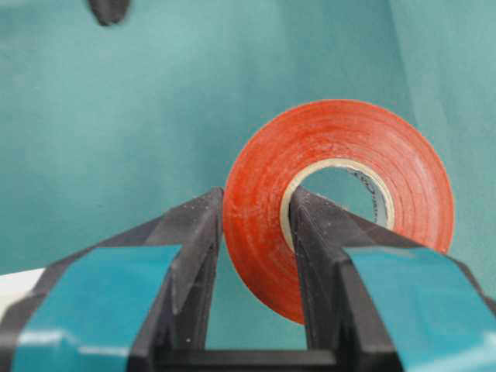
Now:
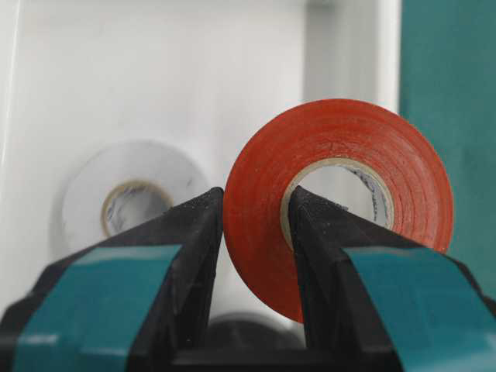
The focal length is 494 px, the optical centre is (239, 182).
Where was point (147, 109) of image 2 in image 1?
out of view
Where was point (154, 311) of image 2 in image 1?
on the gripper
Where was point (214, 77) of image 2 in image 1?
out of view
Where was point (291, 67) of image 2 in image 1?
out of view
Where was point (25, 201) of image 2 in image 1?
out of view
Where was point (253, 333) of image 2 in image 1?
out of view
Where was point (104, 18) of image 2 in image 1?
out of view
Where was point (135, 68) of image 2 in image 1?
out of view
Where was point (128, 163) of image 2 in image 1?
out of view
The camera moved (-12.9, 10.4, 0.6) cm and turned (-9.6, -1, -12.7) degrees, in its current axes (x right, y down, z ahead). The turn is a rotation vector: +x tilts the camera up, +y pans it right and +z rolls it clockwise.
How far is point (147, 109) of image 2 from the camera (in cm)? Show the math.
Same point in image 1: out of view, so can't triangulate
Estimated depth ~ 26.3 cm
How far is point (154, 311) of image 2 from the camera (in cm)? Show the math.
Same point in image 1: it moves with the camera, so can't triangulate
Estimated depth ~ 7.6 cm
